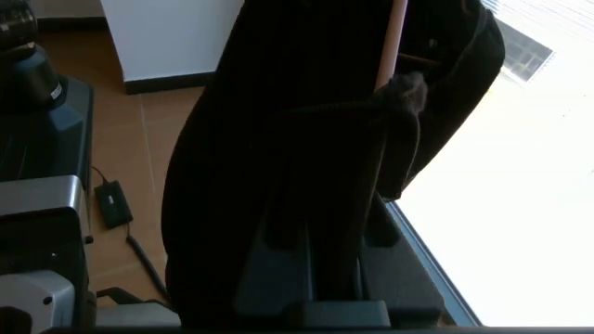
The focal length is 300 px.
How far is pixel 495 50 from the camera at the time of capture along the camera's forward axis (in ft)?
1.436

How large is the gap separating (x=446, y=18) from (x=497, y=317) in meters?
1.178

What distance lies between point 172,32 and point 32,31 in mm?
1391

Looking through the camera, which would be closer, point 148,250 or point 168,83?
point 148,250

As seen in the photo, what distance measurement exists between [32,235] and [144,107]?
150.1cm

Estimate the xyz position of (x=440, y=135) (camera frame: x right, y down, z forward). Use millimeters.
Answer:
(251, -56, 522)

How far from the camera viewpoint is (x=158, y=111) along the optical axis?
166.3 centimetres

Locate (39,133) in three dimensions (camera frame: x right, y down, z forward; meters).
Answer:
(-0.348, -0.047, 0.399)

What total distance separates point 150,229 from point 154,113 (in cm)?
72.3

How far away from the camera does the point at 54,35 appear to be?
6.443 feet

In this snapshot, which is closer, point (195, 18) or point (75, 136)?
point (75, 136)

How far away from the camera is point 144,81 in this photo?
1717 millimetres

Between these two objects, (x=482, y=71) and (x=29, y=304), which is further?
(x=482, y=71)

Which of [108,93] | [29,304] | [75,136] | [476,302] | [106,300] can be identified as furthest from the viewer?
[108,93]

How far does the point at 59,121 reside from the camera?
1.374 feet

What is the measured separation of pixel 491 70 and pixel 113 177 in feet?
4.746

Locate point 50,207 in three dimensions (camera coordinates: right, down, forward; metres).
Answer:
(-0.285, 0.046, 0.343)

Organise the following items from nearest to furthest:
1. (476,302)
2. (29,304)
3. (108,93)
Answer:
(29,304), (476,302), (108,93)

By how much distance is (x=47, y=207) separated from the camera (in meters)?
0.342

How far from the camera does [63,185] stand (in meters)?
0.363

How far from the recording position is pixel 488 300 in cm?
116.5

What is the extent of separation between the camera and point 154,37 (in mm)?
1600

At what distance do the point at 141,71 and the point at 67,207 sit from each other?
1.595m
